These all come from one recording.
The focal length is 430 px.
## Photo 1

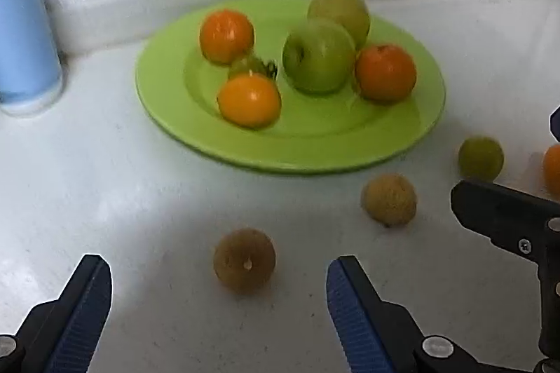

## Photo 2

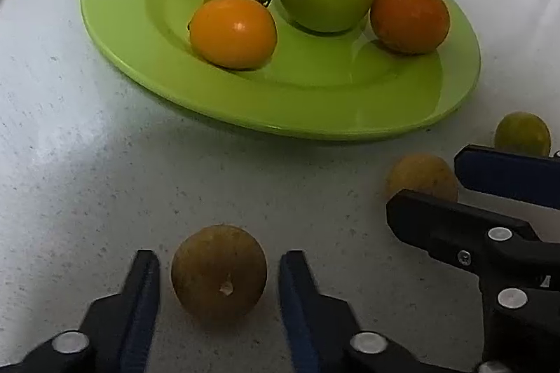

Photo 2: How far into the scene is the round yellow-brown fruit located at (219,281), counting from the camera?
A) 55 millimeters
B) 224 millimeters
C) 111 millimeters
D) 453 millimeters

C

